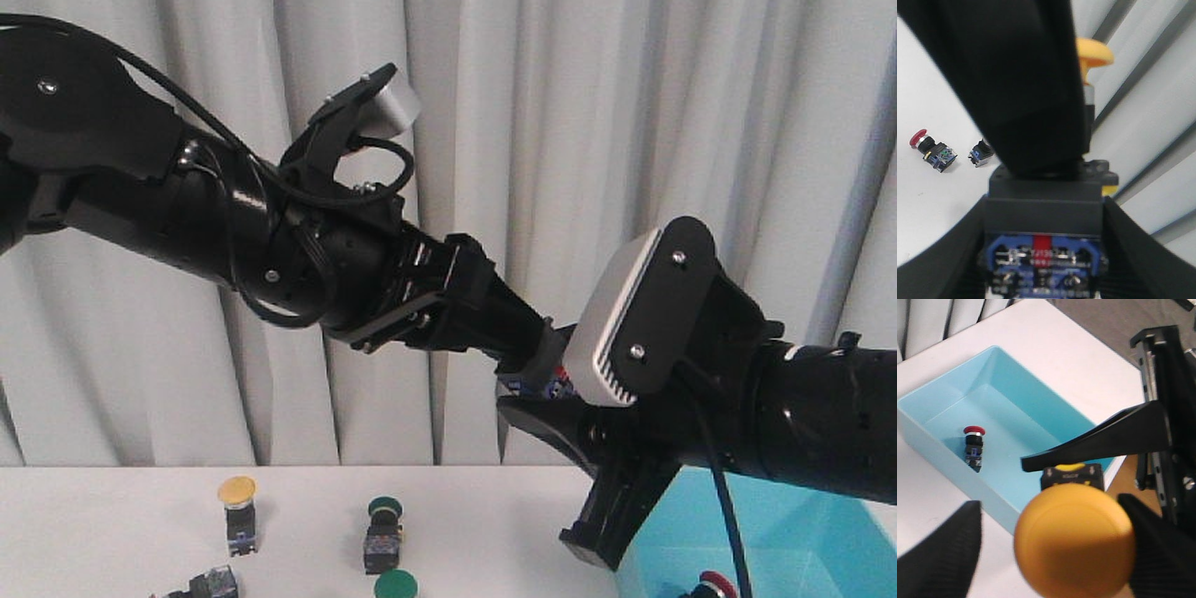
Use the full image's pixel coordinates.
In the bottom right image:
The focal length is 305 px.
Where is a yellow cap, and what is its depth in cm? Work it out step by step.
Pixel: (1073, 538)
Opposite edges: (1014, 540), (1134, 540)
Span in pixels = 1134 - 1014 = 120 px
Actual span ≈ 3.7 cm
Depth = focal length * actual span / span in pixels = 305 * 3.7 / 120 = 9.4 cm
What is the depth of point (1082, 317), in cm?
92.7
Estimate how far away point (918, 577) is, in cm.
6.9
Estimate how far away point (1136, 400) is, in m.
0.81
